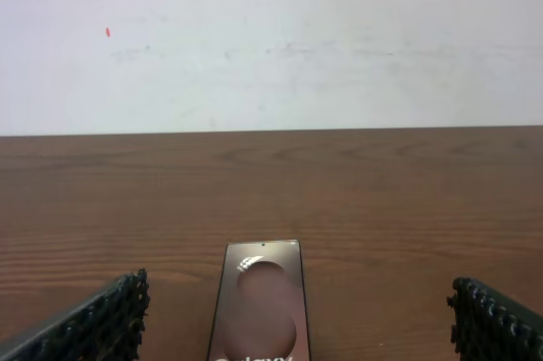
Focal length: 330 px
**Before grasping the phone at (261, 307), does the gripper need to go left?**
yes

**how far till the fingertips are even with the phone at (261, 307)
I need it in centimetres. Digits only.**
13.9

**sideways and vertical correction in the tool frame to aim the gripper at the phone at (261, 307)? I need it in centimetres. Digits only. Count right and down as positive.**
[-4.0, 15.7]

